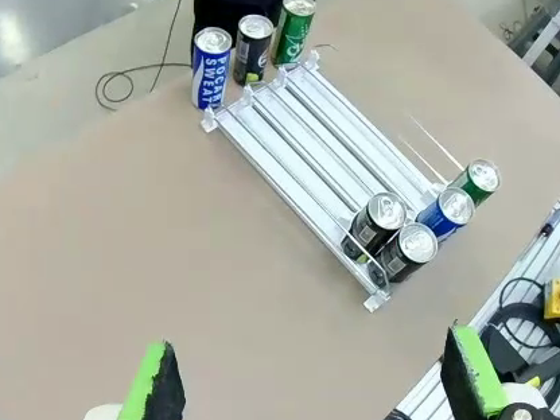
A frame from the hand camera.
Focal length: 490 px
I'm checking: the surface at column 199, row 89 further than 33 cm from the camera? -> Yes.
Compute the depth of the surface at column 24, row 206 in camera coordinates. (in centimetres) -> 62.8
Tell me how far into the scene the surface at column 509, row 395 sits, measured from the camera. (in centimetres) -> 11.6
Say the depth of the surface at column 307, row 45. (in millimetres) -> 859
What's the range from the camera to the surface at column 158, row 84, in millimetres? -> 1860
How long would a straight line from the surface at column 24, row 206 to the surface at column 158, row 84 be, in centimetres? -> 133.4
